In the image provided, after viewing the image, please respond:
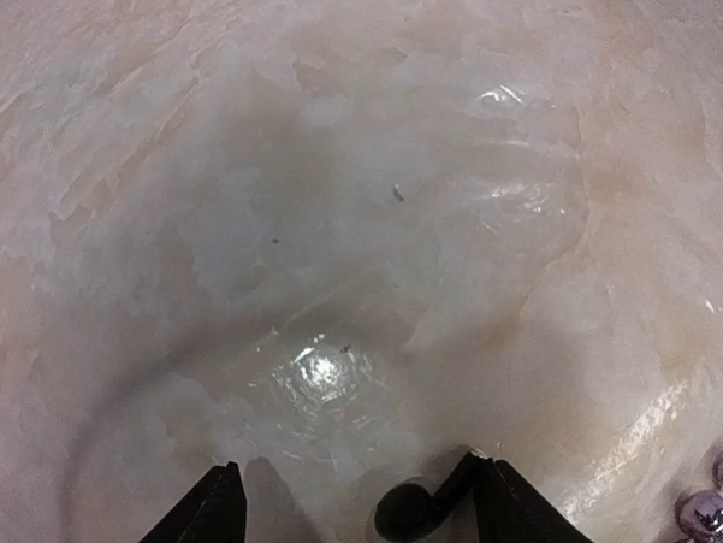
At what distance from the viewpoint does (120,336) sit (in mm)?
118

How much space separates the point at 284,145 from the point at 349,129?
21 millimetres

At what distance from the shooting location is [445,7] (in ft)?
0.455

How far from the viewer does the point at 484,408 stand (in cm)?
10.2

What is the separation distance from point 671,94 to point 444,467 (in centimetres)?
15.1

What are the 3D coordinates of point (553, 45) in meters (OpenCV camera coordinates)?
(0.071, -0.083, 0.129)

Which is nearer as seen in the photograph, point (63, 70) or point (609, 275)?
point (609, 275)

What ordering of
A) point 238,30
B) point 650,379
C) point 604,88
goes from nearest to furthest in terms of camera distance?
point 650,379 → point 604,88 → point 238,30

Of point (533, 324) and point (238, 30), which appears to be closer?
point (533, 324)

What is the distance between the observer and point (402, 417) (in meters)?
0.104

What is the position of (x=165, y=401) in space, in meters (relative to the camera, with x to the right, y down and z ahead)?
(-0.057, 0.038, 0.111)

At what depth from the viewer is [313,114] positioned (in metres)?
0.130

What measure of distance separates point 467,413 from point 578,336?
0.036m

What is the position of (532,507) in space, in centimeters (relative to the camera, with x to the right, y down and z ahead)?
(3.3, 4.5, 6.9)

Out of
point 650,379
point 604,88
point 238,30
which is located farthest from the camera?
point 238,30

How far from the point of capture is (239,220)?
12.3 centimetres

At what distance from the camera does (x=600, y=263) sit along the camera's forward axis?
10.8 cm

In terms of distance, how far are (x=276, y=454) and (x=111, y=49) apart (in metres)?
0.187

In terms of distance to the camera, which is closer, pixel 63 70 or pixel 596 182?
pixel 596 182

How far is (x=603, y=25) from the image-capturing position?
131 mm

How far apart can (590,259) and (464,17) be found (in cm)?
9.9

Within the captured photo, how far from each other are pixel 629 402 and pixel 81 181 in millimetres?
198

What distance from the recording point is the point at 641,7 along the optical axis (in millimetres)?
133
